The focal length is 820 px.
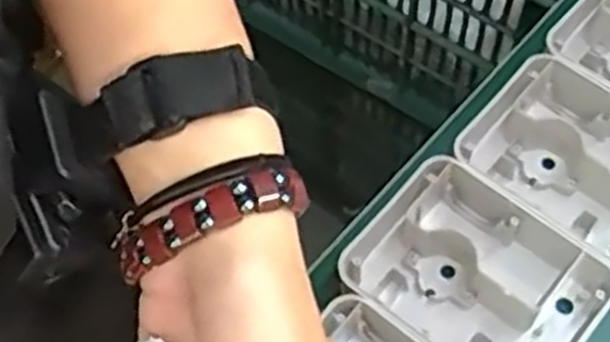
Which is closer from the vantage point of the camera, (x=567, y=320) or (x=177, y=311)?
(x=177, y=311)

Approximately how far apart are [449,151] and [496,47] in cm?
34.8

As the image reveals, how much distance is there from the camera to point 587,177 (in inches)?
18.64

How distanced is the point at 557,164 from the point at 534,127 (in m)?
0.03

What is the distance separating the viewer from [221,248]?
0.25m

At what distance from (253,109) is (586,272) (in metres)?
0.25

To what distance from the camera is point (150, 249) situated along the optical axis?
257 mm

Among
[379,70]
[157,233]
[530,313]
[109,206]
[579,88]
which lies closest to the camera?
[157,233]

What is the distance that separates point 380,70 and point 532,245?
1.565 ft

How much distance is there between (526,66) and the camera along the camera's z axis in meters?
0.49

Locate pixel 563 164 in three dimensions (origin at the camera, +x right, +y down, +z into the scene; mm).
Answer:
(157, -4, 491)

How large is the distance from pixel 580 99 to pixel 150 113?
0.32 m

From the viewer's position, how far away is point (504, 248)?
0.47 metres

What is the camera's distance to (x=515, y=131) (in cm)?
49.7

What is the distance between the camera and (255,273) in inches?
9.49

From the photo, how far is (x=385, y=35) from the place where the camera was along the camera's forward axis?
85.9cm

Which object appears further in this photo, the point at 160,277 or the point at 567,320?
the point at 567,320

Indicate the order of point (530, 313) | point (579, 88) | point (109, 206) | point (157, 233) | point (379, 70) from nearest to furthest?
point (157, 233), point (109, 206), point (530, 313), point (579, 88), point (379, 70)

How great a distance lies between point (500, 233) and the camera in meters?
0.47

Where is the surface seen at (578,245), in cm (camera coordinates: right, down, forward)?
(14.5, 4.0, 42.9)

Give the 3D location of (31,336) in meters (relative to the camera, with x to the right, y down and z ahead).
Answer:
(-0.107, 0.065, 0.326)

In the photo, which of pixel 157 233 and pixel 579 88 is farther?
pixel 579 88

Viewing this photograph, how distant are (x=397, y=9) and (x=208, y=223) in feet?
2.01
